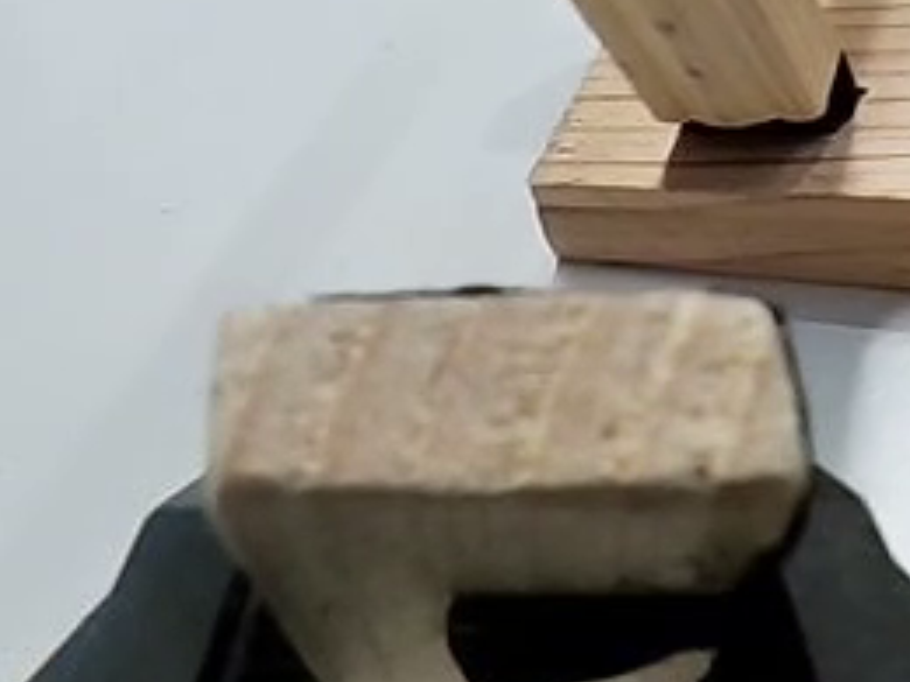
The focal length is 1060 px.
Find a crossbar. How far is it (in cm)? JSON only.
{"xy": [495, 403], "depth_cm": 5.8}
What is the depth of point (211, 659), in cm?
6.5
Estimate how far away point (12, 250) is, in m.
0.355
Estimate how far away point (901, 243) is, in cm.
20.1
